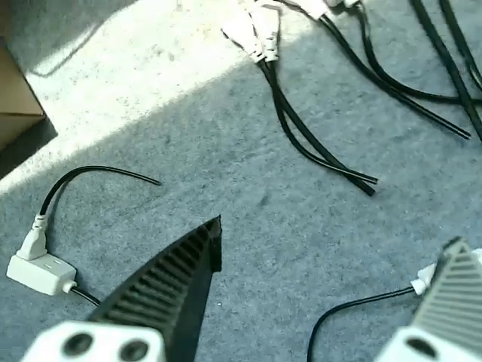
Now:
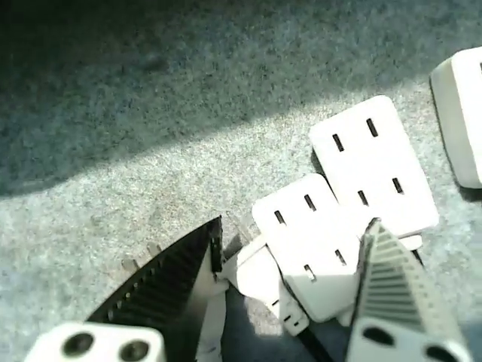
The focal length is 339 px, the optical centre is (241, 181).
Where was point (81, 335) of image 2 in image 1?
on the gripper
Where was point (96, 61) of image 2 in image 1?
out of view
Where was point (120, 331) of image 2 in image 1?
on the gripper
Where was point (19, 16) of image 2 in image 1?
out of view
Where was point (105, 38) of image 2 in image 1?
out of view
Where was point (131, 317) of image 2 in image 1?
on the gripper
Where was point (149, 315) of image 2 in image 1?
on the gripper
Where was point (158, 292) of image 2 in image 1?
on the gripper
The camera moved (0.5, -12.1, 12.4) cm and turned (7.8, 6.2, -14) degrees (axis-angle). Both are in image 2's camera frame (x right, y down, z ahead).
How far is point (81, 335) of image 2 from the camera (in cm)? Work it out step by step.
In image 1: it moves with the camera, so can't triangulate
Estimated depth ≈ 7.4 cm
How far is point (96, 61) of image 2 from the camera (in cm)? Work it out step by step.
In image 1: out of view, so can't triangulate
Estimated depth ≈ 14.4 cm
